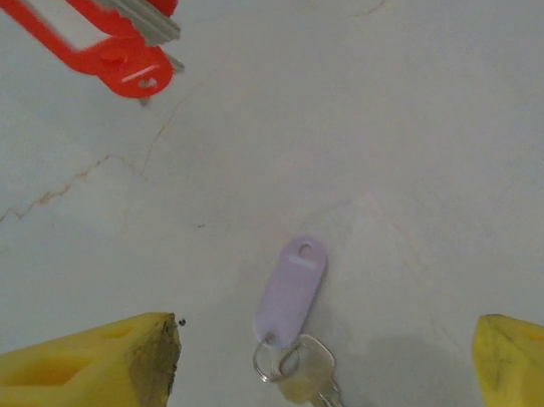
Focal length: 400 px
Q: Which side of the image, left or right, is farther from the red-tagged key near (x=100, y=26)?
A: right
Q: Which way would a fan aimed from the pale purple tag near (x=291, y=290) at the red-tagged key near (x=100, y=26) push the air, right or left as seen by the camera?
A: left
